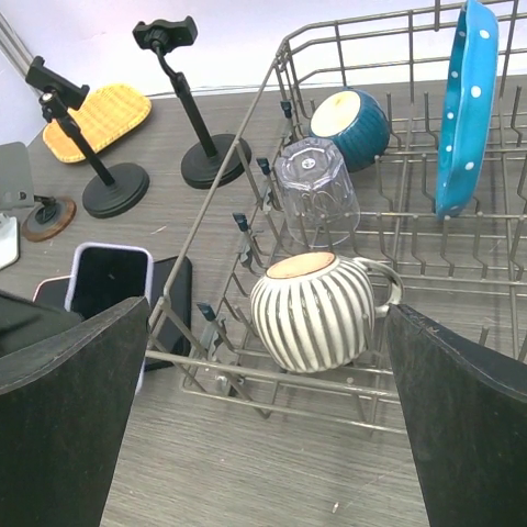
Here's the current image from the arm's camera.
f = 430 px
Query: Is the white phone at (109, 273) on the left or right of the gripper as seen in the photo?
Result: left
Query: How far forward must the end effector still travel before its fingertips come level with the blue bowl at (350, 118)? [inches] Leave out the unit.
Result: 12.8
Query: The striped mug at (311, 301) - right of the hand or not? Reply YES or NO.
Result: YES.
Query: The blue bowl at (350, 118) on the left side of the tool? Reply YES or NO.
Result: NO.
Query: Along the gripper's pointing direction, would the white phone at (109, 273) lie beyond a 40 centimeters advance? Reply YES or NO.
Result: NO.
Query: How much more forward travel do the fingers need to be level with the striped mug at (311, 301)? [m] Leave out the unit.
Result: 0.097
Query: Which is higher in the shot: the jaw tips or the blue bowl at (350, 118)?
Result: The blue bowl at (350, 118).
